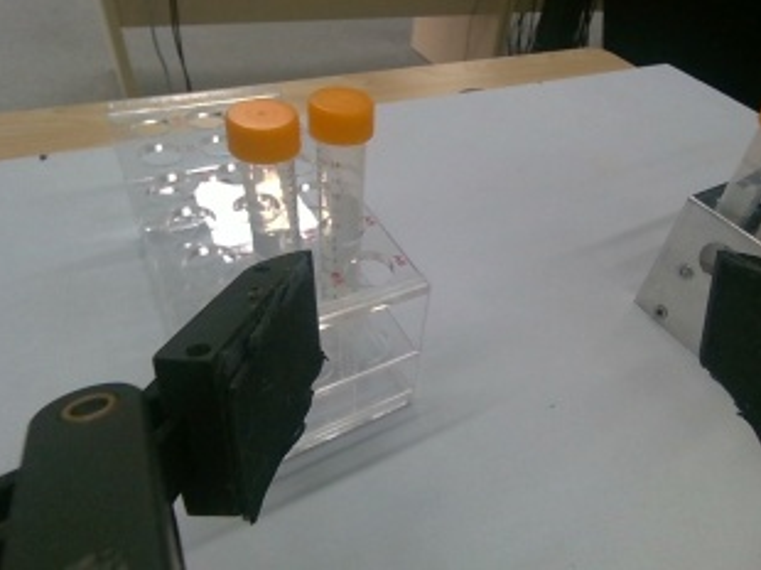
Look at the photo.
- Which edge of the photo, left or right, is the orange cap at pixel x=263, y=133 farther from?
1) left
2) right
- 2) right
- Splitting the photo down the middle, which half would be safe to throw away if the orange cap at pixel x=263, y=133 is needed, left or right?
1) left
2) right
- 2) right
